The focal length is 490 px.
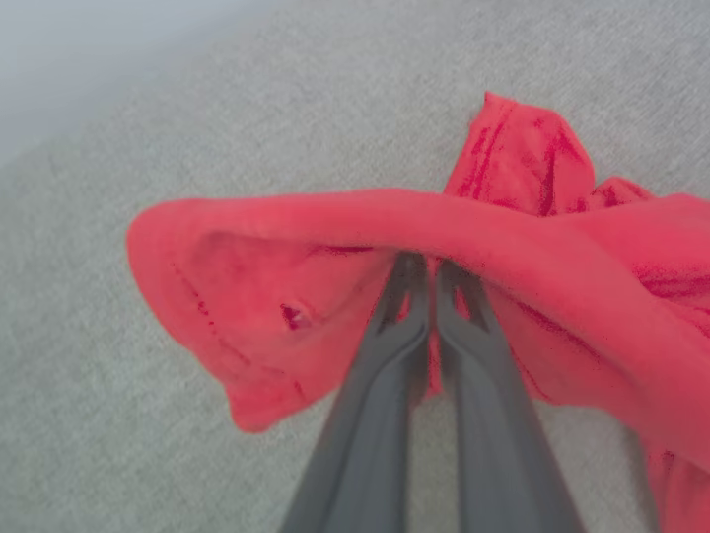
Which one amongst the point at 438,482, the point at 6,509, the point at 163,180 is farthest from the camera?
the point at 163,180

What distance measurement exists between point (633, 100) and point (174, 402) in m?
0.255

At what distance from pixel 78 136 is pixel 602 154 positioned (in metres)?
0.276

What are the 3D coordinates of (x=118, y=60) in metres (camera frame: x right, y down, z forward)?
(-0.205, -0.181, 0.450)

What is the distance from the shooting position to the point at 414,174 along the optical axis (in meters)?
0.229

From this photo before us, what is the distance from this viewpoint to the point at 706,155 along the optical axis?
0.672 feet

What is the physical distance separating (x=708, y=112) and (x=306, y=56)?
22.1 cm

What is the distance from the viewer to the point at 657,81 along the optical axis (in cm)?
22.3

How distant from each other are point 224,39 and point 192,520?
248 mm

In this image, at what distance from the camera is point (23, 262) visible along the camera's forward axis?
25.6cm

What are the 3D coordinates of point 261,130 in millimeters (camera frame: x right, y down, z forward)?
(-48, -70, 257)

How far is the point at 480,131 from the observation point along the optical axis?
0.705 feet

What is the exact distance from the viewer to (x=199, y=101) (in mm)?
275

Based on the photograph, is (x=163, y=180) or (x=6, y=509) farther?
(x=163, y=180)

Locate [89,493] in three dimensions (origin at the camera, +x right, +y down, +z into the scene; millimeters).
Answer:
(-99, 85, 210)

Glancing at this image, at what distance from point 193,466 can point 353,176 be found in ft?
0.448

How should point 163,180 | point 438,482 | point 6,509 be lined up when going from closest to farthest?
point 438,482
point 6,509
point 163,180

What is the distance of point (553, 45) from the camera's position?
24.2cm

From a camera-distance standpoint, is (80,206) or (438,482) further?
(80,206)

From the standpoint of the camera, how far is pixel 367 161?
0.237 metres

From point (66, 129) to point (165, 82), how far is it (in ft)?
0.189

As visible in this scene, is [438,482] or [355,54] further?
[355,54]

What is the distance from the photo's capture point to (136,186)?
25.9cm
